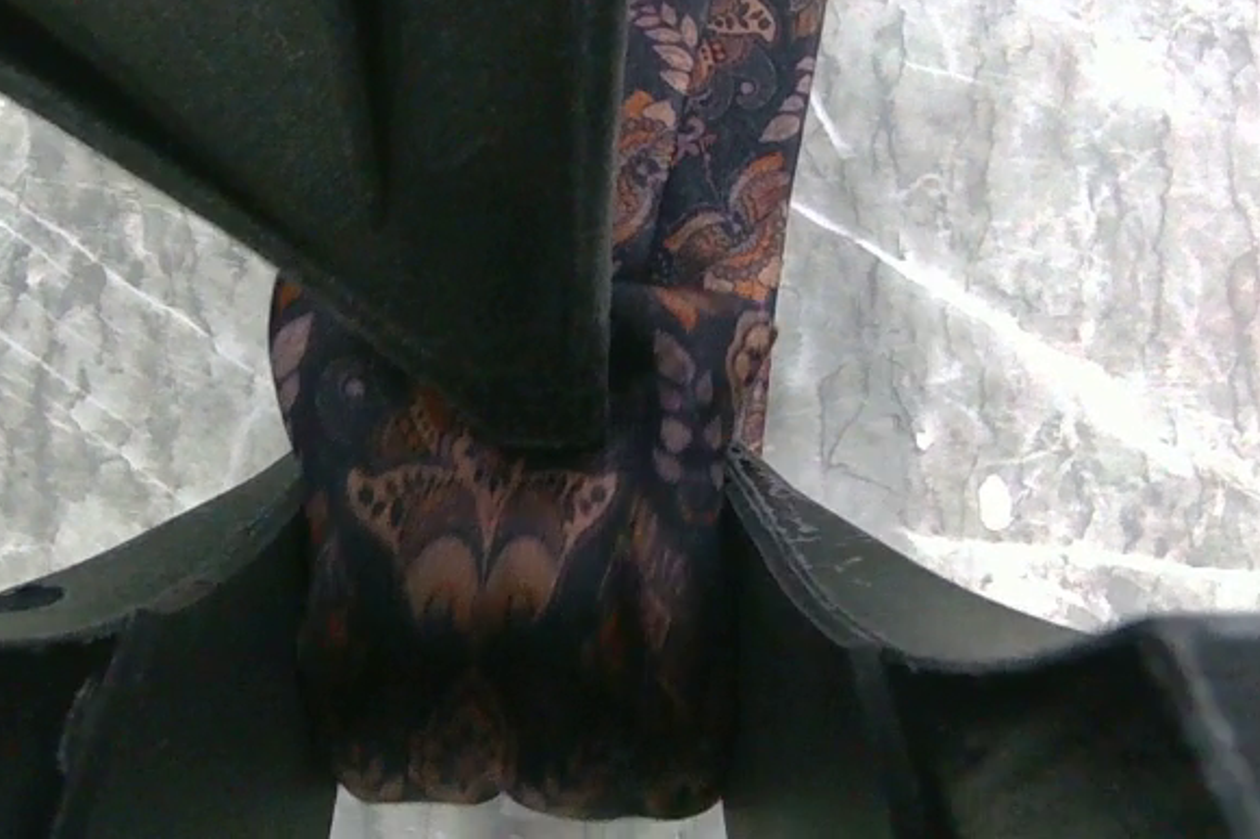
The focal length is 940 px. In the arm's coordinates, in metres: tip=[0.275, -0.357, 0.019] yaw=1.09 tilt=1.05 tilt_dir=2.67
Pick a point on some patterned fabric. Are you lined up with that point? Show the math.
Patterned fabric: at (518, 622)
Spot straight below the gripper: (537, 433)
Error right in the picture ≈ 0.000 m
Error up in the picture ≈ -0.022 m
Picture right, in the arm's axes = (cos(yaw), sin(yaw)) = (cos(1.09), sin(1.09)) = (0.462, 0.887)
Picture up, in the arm's axes = (-sin(yaw), cos(yaw)) = (-0.887, 0.462)
Move = error right × picture right + error up × picture up = 0.000 × (0.462, 0.887) + (-0.022) × (-0.887, 0.462) = (0.020, -0.010) m
New position = tip + move = (0.275, -0.357) + (0.020, -0.010) = (0.295, -0.367) m
Length of the move = √(0.020² + (-0.010)²) = 0.022 m
Lined up (within 0.02 m)? 0.022 ≥ 0.02, so no
